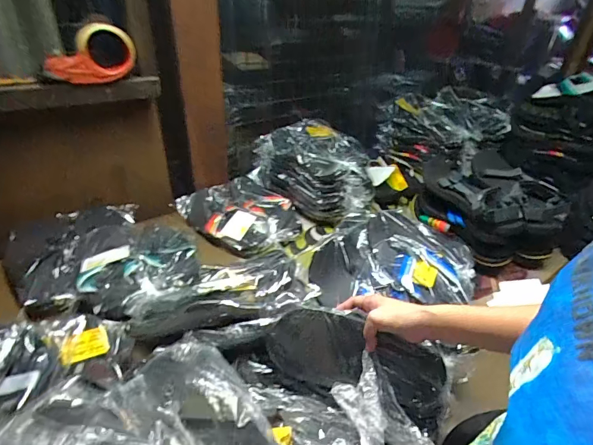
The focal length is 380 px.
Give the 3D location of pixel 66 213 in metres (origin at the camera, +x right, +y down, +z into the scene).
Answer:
(-0.535, -0.020, 0.923)

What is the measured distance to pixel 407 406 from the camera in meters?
0.52

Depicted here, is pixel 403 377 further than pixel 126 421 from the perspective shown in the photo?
Yes

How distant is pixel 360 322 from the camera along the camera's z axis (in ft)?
1.76

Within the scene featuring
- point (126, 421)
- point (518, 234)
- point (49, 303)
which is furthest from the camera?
point (518, 234)

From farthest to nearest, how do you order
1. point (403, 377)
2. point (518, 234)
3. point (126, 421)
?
1. point (518, 234)
2. point (403, 377)
3. point (126, 421)

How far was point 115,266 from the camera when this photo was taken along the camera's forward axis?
0.77 meters

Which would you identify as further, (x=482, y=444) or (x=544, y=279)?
(x=544, y=279)

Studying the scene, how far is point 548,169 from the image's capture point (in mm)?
1102

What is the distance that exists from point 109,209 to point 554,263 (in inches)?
42.24

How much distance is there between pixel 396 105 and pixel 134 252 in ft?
2.95

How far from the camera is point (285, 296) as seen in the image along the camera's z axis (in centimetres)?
59.1

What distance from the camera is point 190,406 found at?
48.2 cm

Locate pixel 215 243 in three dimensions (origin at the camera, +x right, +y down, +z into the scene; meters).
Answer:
(-0.188, 0.048, 0.908)

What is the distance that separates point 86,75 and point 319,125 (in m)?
0.58

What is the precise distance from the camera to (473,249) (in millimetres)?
825

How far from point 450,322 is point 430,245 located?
0.23 meters

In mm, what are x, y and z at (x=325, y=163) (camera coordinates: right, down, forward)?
(73, -146, 952)

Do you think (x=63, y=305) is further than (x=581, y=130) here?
No

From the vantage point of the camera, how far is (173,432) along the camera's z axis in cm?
46.7

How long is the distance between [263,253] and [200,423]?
0.44 metres

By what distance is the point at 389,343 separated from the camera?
0.53 m

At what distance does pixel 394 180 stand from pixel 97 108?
2.576ft
